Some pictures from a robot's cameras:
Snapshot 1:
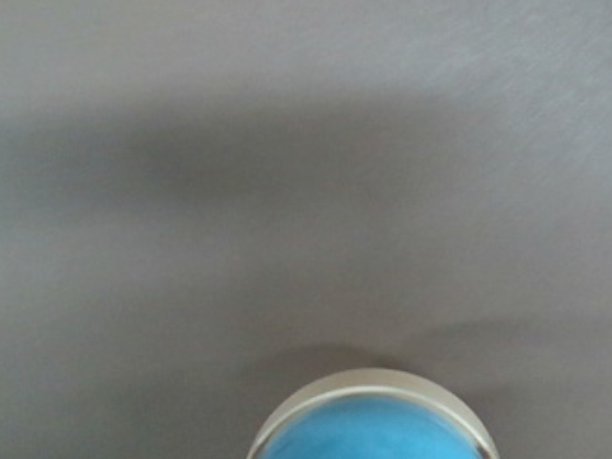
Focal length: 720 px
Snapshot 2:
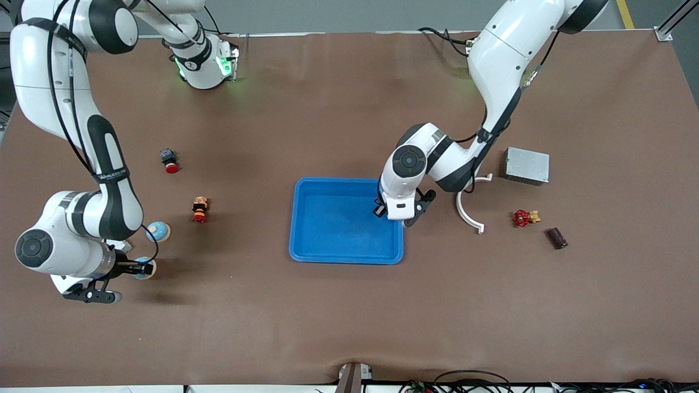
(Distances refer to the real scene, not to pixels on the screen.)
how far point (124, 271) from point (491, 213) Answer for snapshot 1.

About 10.2 cm.

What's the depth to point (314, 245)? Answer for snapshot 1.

Close to 20.1 cm.

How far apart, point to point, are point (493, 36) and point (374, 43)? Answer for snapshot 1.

I'd say 3.2 cm.

